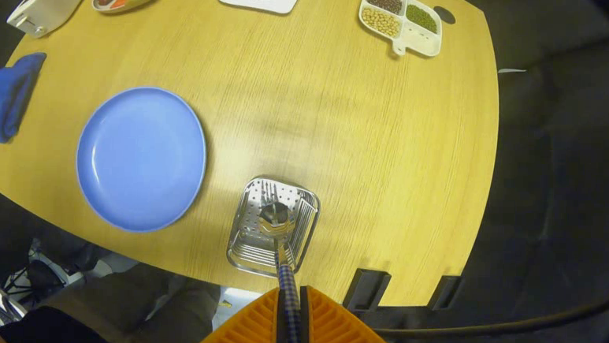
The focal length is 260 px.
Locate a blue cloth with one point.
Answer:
[10,95]

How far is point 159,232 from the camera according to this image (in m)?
0.313

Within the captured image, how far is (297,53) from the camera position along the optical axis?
1.141ft

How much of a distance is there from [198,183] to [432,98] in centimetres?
39.1

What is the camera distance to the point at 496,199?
44.7cm

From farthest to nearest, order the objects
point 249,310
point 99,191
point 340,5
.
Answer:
point 340,5, point 99,191, point 249,310

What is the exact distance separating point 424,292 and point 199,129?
0.463 metres

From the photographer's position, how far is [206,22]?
1.060 feet

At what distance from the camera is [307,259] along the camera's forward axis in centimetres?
34.8

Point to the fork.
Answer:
[269, 195]

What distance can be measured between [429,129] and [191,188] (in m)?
0.366

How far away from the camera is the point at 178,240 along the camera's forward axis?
318 mm

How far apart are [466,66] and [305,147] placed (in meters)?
0.385

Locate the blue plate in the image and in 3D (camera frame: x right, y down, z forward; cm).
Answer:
[141, 158], at (-22.2, -2.6, 30.3)

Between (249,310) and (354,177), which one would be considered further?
(354,177)

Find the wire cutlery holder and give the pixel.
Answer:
(274, 225)

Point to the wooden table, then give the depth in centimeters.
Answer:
(351, 134), 35.9 centimeters

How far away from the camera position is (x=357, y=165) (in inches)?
14.15

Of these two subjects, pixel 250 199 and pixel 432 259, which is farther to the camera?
pixel 432 259

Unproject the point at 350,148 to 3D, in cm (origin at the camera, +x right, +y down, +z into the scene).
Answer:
(6.5, -3.7, 35.9)

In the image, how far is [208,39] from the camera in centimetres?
32.5

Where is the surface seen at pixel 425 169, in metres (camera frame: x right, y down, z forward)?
(0.191, -0.007, 0.377)
